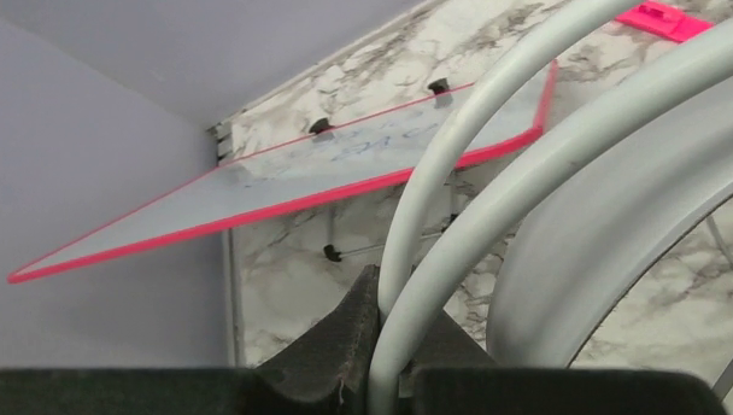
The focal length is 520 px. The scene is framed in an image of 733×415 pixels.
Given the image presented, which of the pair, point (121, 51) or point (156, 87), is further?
point (156, 87)

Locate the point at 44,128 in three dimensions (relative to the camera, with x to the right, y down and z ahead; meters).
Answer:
(-0.331, -0.081, 0.573)

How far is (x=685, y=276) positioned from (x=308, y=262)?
38.1 cm

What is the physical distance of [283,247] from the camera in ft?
2.050

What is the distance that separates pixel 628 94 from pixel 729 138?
2.2cm

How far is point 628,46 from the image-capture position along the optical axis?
1.561ft

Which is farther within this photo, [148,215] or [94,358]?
[94,358]

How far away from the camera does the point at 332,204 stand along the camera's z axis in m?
0.607

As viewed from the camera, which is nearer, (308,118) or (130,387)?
(130,387)

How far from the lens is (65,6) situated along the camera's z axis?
0.588 meters

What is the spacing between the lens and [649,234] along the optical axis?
84 millimetres

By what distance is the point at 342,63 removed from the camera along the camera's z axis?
67.7 centimetres

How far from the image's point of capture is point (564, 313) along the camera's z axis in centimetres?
9.5

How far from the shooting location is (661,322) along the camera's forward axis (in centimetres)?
38.7

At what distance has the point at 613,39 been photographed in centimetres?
48.7

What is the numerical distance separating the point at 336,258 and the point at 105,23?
14.56 inches

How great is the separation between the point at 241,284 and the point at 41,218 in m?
0.212

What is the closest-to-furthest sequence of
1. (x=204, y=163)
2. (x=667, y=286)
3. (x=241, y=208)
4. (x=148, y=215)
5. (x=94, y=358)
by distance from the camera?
(x=241, y=208)
(x=667, y=286)
(x=148, y=215)
(x=94, y=358)
(x=204, y=163)

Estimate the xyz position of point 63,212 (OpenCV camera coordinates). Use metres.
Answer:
(-0.302, 0.006, 0.554)

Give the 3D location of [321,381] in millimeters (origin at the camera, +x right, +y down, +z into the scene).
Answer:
(-6, 23, 71)

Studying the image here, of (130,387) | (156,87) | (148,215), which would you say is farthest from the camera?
(156,87)

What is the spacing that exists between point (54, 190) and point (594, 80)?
0.546 meters

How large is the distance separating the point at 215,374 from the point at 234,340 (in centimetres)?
62.7
